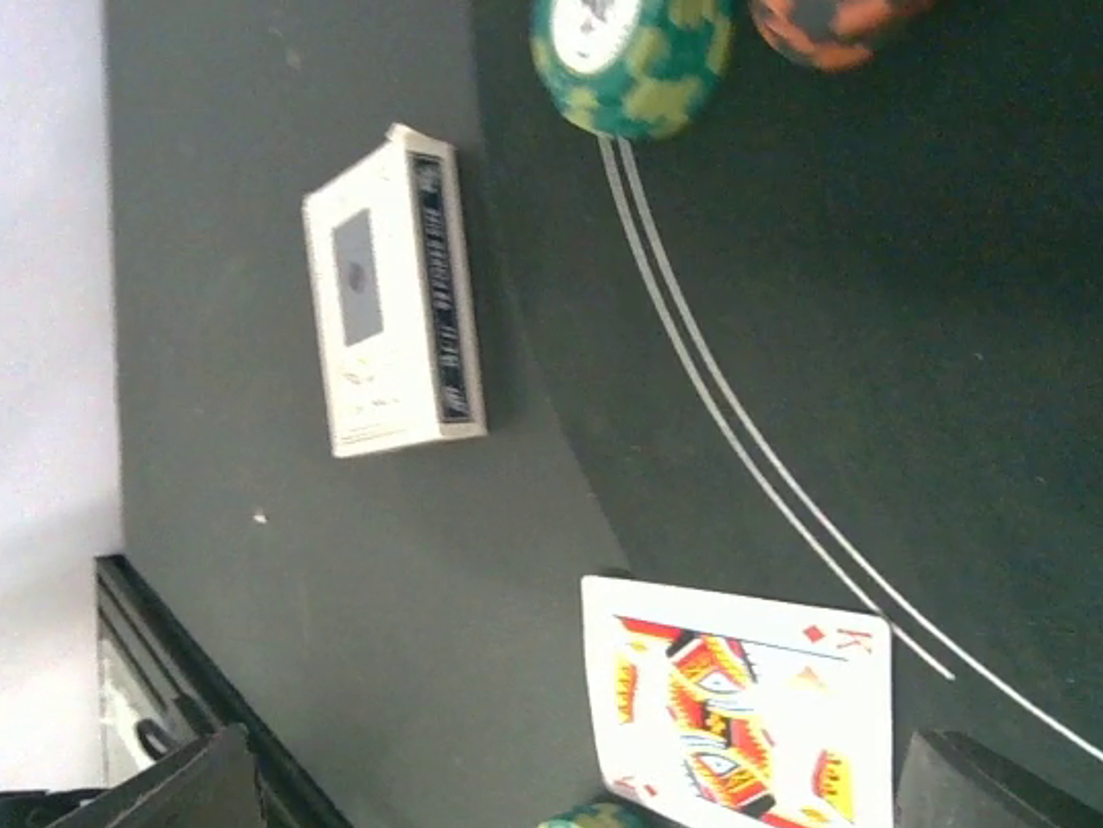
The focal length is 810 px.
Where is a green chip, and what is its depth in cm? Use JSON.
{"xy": [631, 70], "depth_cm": 16.5}
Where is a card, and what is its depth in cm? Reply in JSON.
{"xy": [740, 709], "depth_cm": 18.3}
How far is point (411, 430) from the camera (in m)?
0.24
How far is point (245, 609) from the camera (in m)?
0.42
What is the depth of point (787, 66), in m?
0.16
